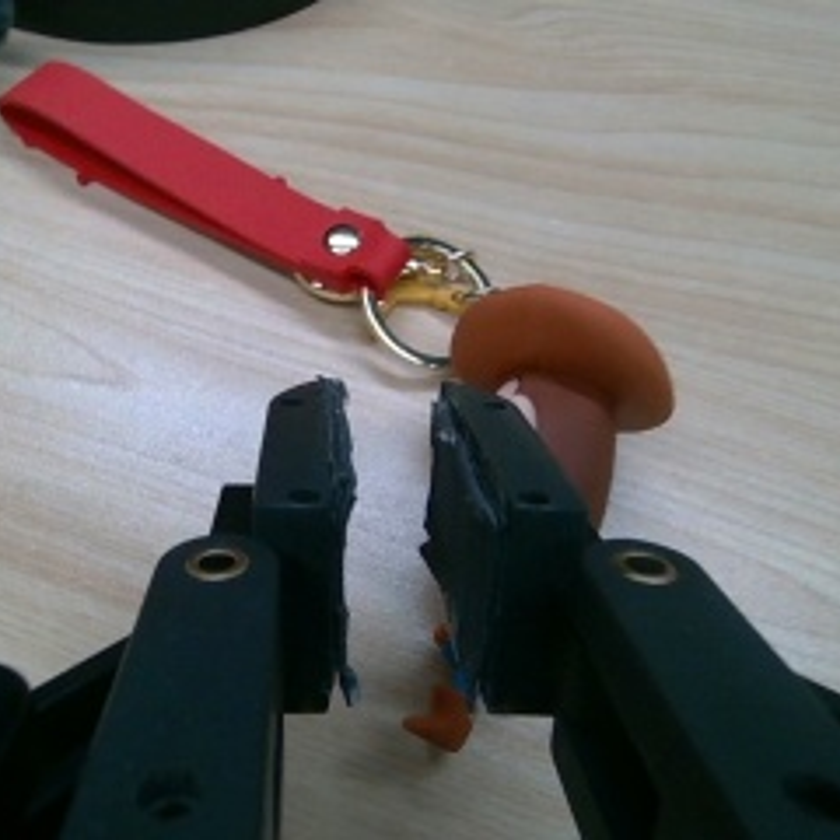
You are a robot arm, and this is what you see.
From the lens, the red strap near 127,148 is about 17.0 cm away.
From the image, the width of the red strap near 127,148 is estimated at 1.9 cm.
